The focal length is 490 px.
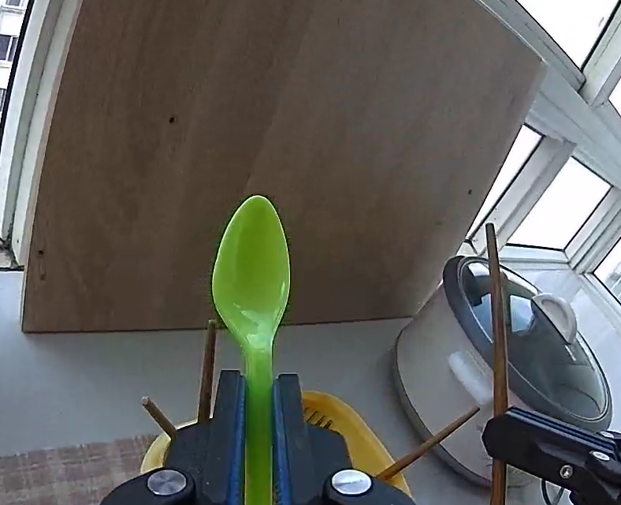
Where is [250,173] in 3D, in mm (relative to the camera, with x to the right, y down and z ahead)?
(-51, -67, 409)

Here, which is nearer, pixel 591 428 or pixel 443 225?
pixel 591 428

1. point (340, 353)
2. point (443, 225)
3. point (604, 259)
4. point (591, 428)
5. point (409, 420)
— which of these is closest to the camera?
point (591, 428)

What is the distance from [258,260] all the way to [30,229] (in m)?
0.278

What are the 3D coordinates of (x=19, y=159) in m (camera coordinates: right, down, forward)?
(-0.255, -0.085, 0.369)

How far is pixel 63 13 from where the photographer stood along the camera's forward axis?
29.3cm

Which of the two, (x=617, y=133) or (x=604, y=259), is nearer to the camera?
(x=617, y=133)

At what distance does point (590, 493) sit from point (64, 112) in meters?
0.353

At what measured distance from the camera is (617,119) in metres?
0.948

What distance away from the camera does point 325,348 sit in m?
0.559

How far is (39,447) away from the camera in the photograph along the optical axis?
0.297 meters

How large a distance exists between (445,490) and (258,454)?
17.55 inches

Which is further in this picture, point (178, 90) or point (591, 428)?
point (591, 428)

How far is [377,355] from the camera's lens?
599 mm

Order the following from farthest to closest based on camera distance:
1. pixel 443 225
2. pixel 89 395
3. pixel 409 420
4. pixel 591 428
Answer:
1. pixel 443 225
2. pixel 409 420
3. pixel 591 428
4. pixel 89 395

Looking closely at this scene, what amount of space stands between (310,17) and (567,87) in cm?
56.5

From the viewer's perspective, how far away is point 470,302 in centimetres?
49.9

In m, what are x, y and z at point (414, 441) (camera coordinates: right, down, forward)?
(0.119, 0.208, 0.505)

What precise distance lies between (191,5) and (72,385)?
1.017 feet

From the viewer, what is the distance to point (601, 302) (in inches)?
56.84

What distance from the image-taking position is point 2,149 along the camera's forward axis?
378mm

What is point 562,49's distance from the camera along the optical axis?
0.751m

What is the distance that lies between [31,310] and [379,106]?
1.197 ft
